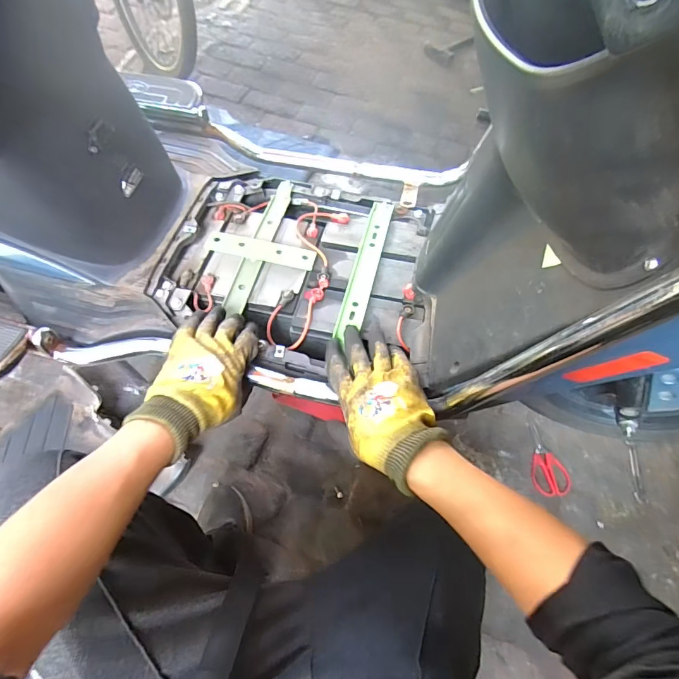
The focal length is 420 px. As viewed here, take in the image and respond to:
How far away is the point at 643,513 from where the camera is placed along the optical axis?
0.86m

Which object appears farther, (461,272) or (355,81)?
(355,81)

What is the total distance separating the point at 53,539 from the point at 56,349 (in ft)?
0.93

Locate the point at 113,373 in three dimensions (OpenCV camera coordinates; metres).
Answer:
(-0.490, 0.075, 0.915)

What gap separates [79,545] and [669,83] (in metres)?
0.45

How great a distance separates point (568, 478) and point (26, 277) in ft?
3.34

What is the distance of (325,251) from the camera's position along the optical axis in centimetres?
65.8

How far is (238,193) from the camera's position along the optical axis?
2.325 ft

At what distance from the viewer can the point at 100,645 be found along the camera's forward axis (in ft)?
1.18

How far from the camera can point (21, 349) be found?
49.3 cm

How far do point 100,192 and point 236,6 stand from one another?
1720 millimetres

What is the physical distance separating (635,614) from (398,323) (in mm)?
370

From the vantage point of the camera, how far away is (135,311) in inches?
22.50

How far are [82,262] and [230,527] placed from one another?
48.3 centimetres

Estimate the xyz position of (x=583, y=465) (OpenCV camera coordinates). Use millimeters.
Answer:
(519, 268, 899)

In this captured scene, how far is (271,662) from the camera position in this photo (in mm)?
433

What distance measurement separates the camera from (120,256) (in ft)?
1.89

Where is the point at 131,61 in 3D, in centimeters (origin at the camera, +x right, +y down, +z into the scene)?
(-75.4, -100.6, 152.8)

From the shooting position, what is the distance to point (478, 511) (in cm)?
37.8

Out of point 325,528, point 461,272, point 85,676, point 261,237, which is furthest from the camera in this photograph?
point 325,528

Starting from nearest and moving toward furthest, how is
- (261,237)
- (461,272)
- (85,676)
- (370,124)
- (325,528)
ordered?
(85,676) < (461,272) < (261,237) < (325,528) < (370,124)

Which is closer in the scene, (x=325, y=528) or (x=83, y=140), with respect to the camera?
(x=83, y=140)

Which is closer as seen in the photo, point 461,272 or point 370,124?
point 461,272
